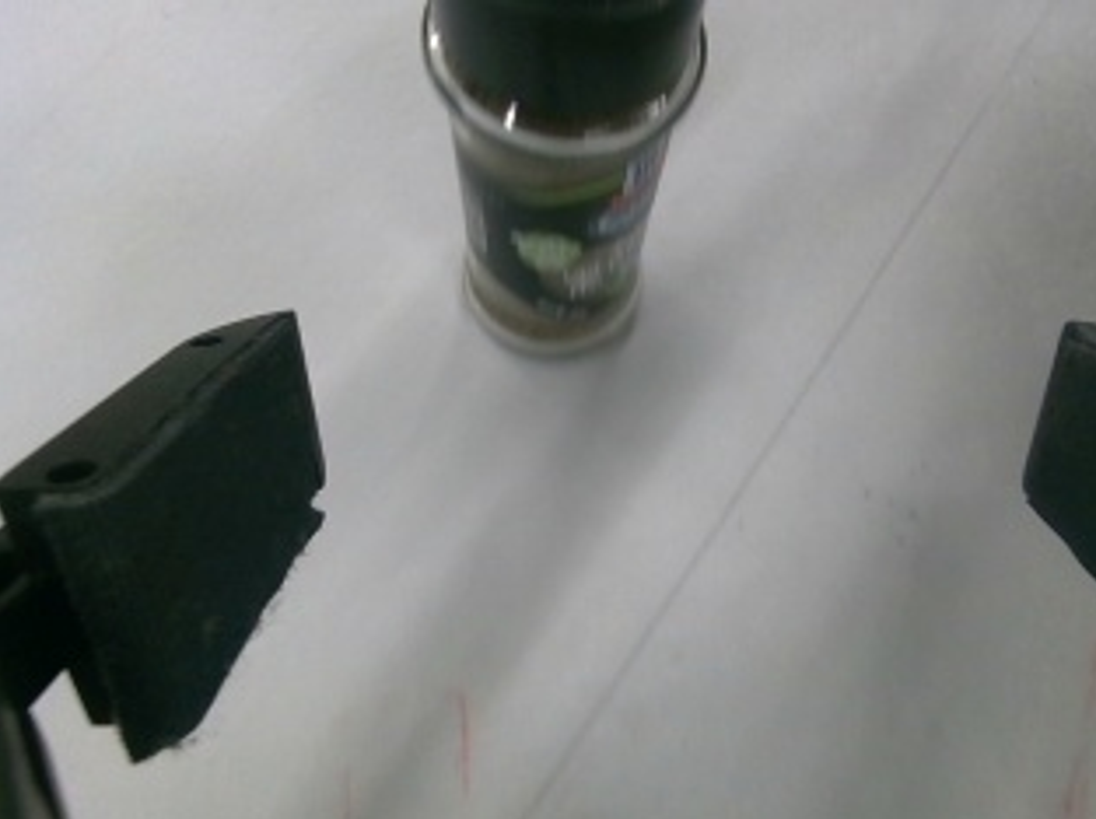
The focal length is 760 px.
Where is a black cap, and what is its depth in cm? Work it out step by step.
Pixel: (579, 61)
Edges: (449, 61), (688, 61)
Span in pixels = 688 - 449 = 239 px
Actual span: about 3.3 cm
Depth = focal length * actual span / span in pixels = 760 * 3.3 / 239 = 10.5 cm
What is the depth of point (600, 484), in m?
0.170
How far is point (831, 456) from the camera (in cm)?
17.8
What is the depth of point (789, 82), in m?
0.213
